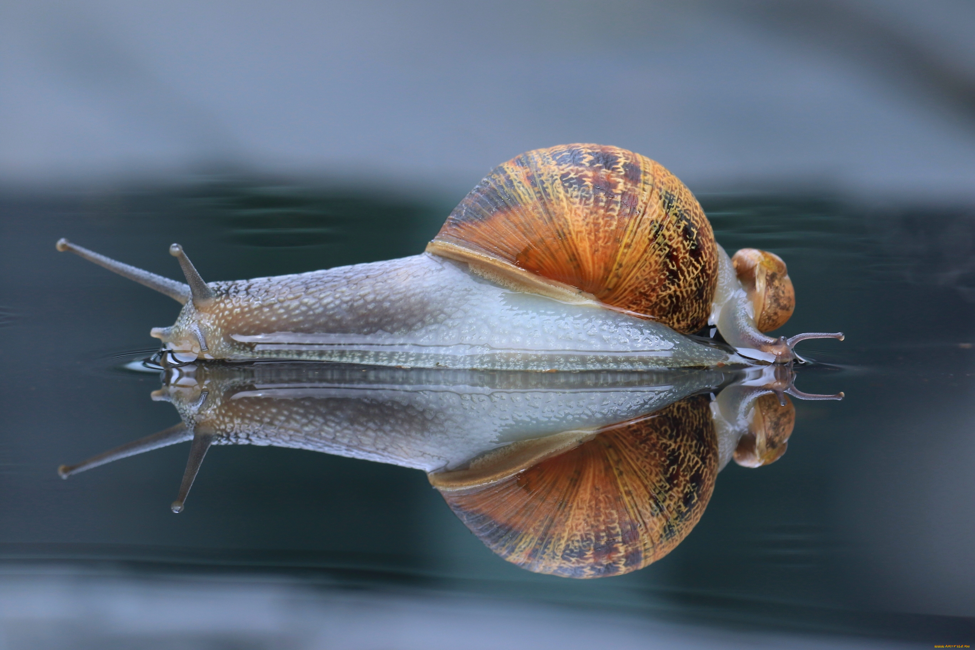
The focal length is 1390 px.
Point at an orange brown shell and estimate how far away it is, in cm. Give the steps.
Pixel: (593, 230)
Endpoints: (466, 197), (716, 263)
Apparent size = sqrt((716 - 466)^2 + (263 - 197)^2) = 259 px
Physical size ≈ 2.8 cm
Depth = focal length * physical size / apparent size = 1390 * 2.8 / 259 = 15.0 cm
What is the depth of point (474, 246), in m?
0.154
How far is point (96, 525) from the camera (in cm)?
11.6
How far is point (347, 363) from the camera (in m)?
0.153
